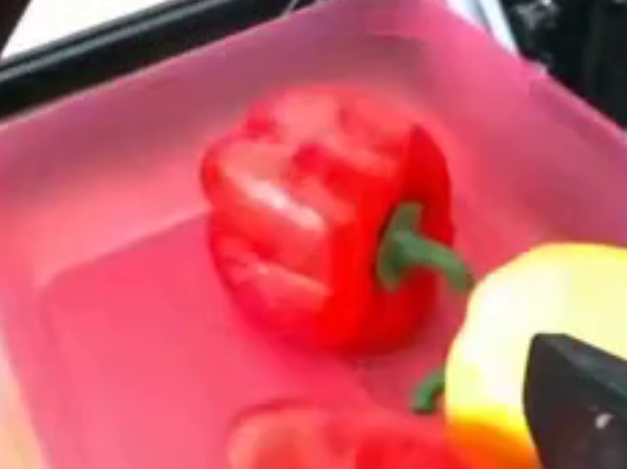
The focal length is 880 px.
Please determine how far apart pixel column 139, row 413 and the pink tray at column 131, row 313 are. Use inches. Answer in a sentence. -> A string stretched from pixel column 139, row 413 to the pink tray at column 131, row 313 would measure 1.6 inches.
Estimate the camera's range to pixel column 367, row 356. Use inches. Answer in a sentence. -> From the viewpoint of this photo, pixel column 367, row 356 is 11.4 inches away.
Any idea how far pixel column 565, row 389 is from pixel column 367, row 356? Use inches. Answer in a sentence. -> The segment joining pixel column 565, row 389 and pixel column 367, row 356 has a length of 7.4 inches.
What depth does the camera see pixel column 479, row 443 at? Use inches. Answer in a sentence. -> From the viewpoint of this photo, pixel column 479, row 443 is 8.4 inches away.
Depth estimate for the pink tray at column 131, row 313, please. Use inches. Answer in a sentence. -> The pink tray at column 131, row 313 is at a depth of 12.4 inches.
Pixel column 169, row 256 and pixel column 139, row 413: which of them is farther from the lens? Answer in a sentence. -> Comparing pixel column 169, row 256 with pixel column 139, row 413, the object at greater depth is pixel column 169, row 256.
